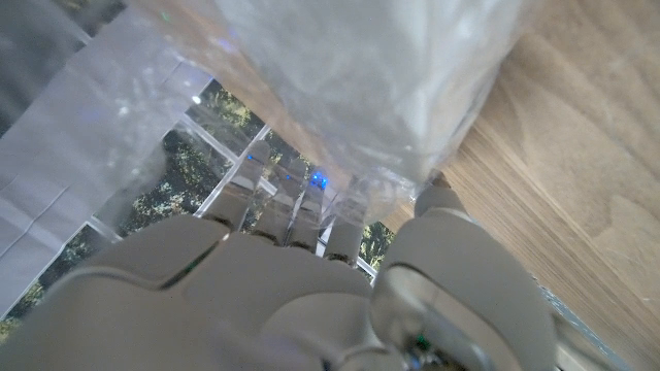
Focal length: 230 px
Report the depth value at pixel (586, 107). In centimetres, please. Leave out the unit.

7.3

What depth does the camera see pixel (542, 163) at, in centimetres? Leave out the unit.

10.1

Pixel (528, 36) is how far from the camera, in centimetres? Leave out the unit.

6.8

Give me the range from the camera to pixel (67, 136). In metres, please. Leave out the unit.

0.345

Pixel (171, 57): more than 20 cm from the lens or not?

yes

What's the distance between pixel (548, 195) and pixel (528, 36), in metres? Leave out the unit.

0.080

